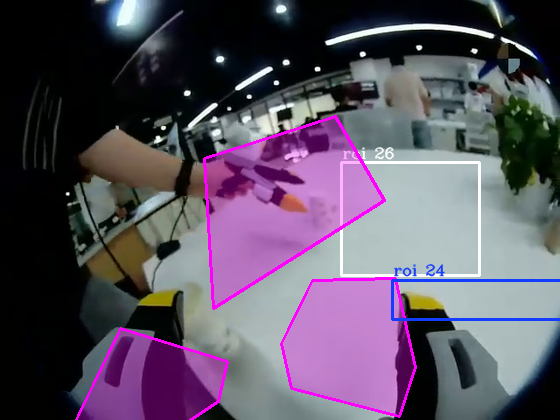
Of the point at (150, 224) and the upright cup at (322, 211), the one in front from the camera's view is the upright cup at (322, 211).
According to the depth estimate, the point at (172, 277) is 0.39 meters from the camera.
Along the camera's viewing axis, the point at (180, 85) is 2.93 meters out.
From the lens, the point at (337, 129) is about 2.02 meters away.
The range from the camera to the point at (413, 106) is 1.56 meters.
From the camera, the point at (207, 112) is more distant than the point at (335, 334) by 4.57 meters.
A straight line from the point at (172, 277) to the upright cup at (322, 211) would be 0.40 meters long.
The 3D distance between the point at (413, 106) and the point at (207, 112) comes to 5.48 meters.
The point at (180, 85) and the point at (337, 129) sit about 3.70 meters from each other.
